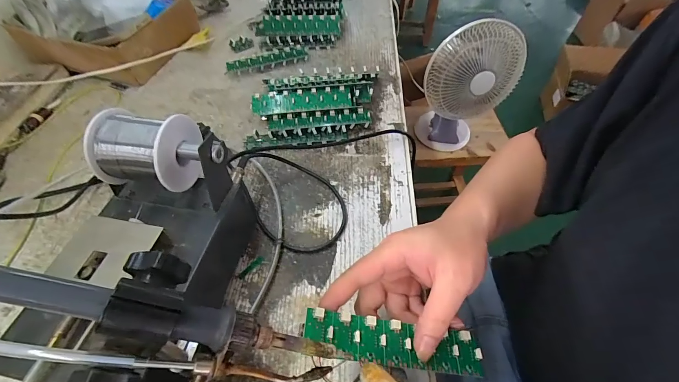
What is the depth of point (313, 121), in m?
0.43
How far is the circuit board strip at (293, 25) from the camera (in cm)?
57.1
